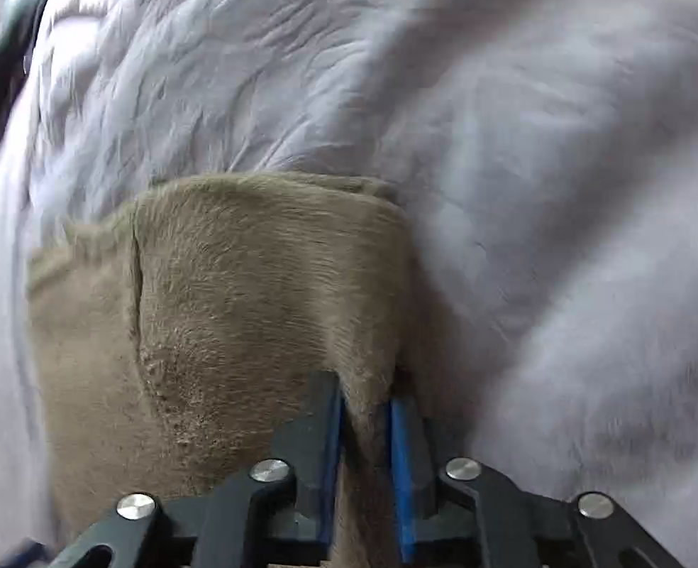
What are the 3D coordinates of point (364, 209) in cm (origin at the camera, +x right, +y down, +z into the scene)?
(0.4, -2.0, 11.9)

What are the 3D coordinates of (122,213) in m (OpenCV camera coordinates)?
(-0.109, -0.033, 0.189)

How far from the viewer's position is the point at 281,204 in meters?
0.129

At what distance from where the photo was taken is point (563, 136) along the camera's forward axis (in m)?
0.098

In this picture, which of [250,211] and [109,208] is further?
[109,208]

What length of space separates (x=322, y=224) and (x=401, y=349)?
0.041m

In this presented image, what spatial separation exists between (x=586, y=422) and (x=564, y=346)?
2.0cm

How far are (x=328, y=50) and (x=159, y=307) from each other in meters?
0.107

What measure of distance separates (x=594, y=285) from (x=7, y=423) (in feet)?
1.808

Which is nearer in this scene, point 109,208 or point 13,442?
point 109,208

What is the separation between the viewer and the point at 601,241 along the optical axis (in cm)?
9.2

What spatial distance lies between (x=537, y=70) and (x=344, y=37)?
68mm

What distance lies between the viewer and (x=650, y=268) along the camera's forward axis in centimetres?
8.4

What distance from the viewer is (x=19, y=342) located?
1.165 feet

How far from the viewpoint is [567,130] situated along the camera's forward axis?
9.8 cm

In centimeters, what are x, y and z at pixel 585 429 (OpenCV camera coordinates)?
(5.7, 3.6, 9.1)

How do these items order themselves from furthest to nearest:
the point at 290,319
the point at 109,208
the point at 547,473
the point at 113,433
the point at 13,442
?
the point at 13,442 > the point at 109,208 > the point at 113,433 > the point at 290,319 > the point at 547,473

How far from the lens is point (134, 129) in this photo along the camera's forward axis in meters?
0.208

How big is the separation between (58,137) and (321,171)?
1.172ft

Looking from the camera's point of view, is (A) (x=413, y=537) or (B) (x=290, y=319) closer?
(A) (x=413, y=537)

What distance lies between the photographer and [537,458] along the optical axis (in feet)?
0.319

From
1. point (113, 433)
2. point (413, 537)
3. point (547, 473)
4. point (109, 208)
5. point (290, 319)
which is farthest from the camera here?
point (109, 208)

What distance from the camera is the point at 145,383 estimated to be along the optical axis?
0.144 m
